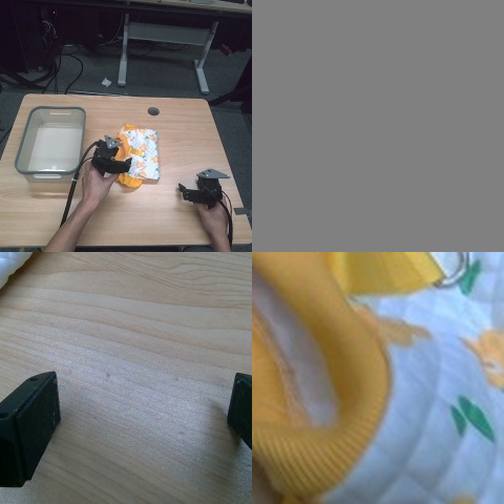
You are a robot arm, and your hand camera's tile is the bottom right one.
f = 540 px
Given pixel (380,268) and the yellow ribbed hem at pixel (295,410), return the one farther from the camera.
pixel (380,268)
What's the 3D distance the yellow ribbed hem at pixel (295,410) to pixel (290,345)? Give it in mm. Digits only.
19
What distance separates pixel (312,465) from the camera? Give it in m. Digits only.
0.127
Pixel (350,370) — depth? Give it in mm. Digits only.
138
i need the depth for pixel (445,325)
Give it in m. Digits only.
0.186
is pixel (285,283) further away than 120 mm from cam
Yes.
